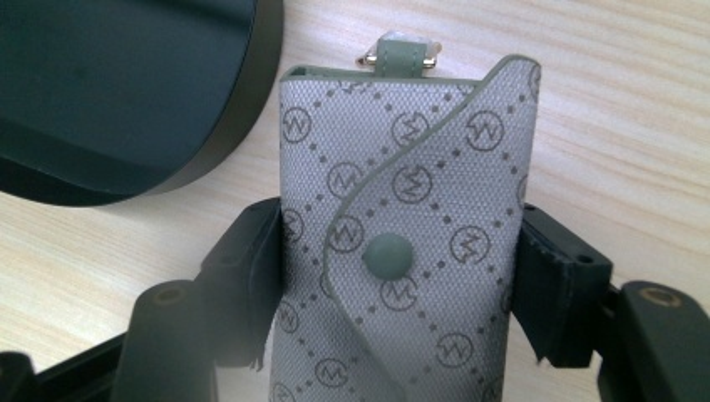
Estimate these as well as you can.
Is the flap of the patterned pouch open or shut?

It is shut.

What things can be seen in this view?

A patterned grey pouch held between black gripper fingers, and part of a dark container on a light wooden surface.

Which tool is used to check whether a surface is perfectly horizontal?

A spirit level

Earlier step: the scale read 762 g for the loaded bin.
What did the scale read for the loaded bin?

762 g

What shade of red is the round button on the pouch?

It isn't red; it's green.

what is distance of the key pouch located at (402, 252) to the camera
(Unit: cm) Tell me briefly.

Around 7.5 centimetres.

